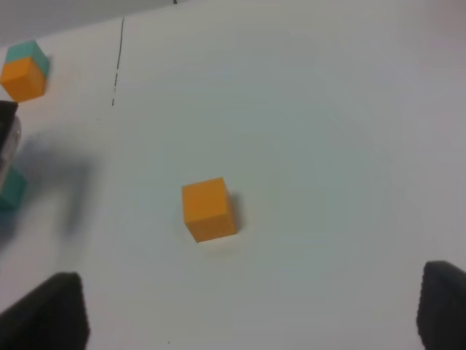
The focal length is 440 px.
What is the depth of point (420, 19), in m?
0.56
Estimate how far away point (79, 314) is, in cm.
11.5
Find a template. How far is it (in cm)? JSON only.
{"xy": [23, 71], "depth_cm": 59.2}
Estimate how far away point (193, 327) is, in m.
0.36
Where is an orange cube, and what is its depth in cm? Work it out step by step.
Location: (208, 210)
Edge pixels: (200, 182), (214, 238)
Size in the image = √((214 − 200)² + (238 − 182)²) = 58 px
True size ≈ 5.3 cm
Distance from the camera = focal length × true size / size in the image = 440 × 5.3 / 58 = 40.2 cm
